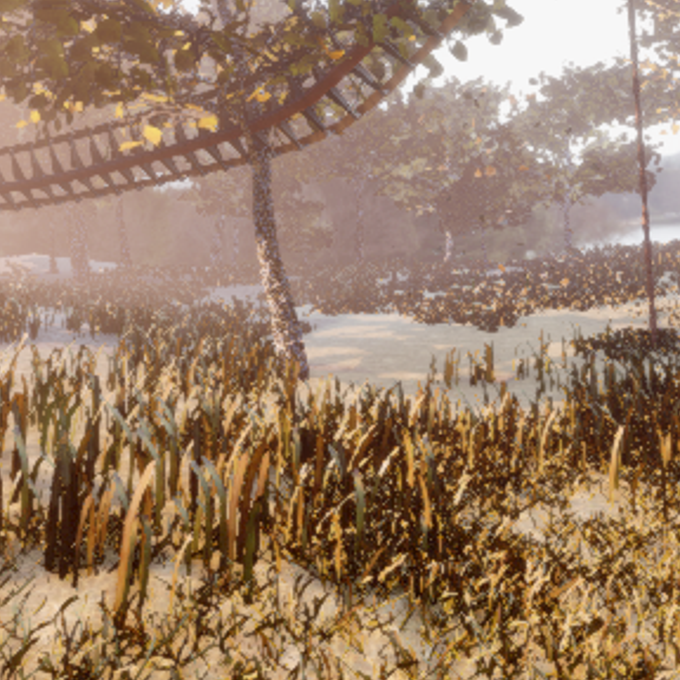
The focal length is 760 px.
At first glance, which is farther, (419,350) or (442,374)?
(419,350)

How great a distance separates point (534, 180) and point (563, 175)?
2771mm

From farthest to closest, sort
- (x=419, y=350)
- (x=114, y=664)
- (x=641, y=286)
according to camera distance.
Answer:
(x=641, y=286) → (x=419, y=350) → (x=114, y=664)

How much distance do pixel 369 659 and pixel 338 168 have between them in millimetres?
69422

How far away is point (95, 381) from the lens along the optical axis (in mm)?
10031

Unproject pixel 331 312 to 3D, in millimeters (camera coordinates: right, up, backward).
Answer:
(-658, 1643, -40367)

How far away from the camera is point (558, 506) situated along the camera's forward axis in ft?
38.0

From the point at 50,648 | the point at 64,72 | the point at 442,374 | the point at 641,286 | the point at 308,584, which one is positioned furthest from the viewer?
the point at 641,286

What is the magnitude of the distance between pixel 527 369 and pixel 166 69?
503 inches

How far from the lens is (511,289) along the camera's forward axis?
1730 inches

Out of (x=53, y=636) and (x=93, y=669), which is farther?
(x=53, y=636)

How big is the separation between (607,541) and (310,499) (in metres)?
3.89

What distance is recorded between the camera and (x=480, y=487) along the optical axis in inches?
459

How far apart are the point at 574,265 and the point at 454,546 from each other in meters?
52.2

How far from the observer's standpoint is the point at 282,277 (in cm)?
2080

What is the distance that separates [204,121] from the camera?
18.8m

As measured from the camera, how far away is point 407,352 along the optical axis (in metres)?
27.0

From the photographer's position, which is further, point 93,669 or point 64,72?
point 64,72

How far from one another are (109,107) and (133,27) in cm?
4651

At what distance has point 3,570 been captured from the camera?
19.9ft

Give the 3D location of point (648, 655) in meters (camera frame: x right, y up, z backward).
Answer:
(2.31, -2.37, -6.41)

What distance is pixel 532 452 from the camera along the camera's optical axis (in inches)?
559

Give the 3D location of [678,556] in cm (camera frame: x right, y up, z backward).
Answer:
(377, -238, -939)
